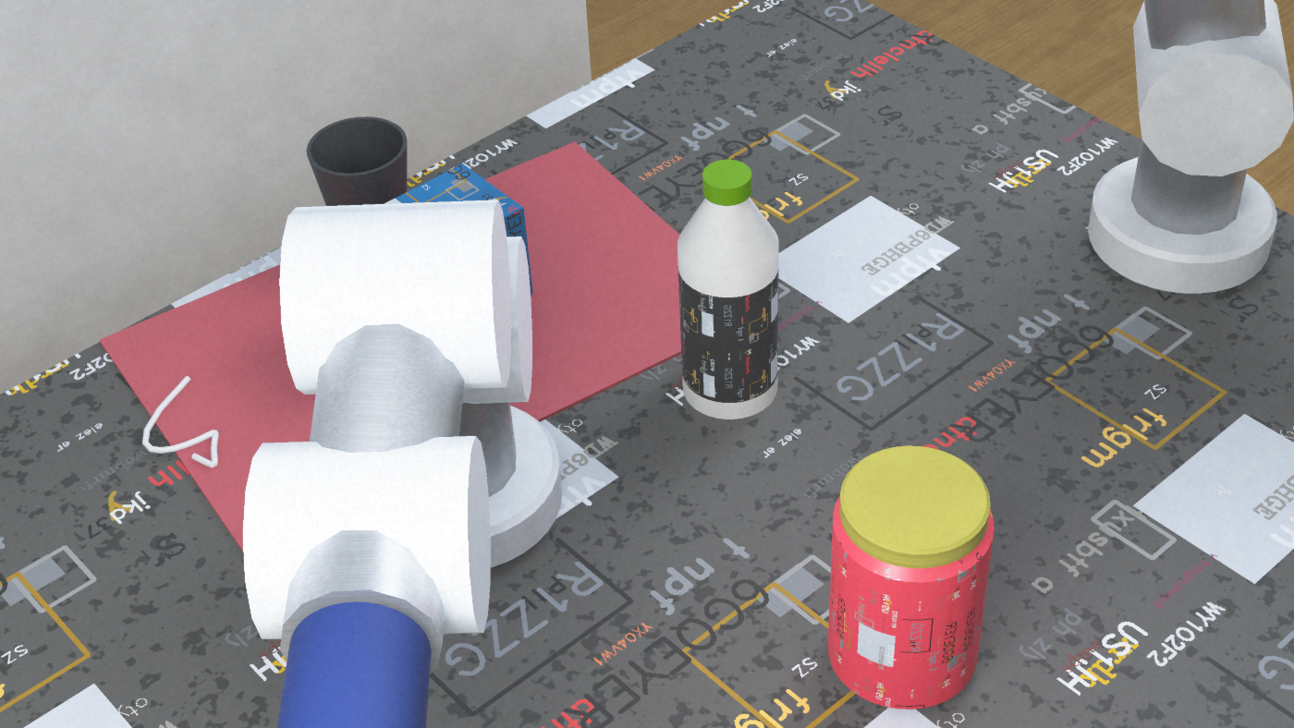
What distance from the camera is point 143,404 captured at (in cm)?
125.2

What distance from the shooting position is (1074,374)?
124.0 cm

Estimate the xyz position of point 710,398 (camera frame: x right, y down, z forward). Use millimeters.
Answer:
(42, 23, 1213)

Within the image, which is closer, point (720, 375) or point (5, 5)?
point (720, 375)

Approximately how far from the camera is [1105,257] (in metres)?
1.31

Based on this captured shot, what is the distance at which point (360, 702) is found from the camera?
2.529 ft

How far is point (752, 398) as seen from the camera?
1.21 meters

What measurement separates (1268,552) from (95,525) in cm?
73.0

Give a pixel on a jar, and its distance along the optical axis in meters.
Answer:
[909,576], 0.963 meters

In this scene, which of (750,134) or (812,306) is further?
(750,134)

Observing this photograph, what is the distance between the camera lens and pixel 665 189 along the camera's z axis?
1.41 meters

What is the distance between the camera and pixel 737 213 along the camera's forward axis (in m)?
1.13

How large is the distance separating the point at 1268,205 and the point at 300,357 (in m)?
0.74

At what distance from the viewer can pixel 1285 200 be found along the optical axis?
2574mm

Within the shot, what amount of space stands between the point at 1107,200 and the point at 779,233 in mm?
237

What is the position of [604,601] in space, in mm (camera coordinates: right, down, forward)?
(-25, 143, 1110)

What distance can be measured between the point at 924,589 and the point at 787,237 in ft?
1.47

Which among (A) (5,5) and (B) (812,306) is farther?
(A) (5,5)
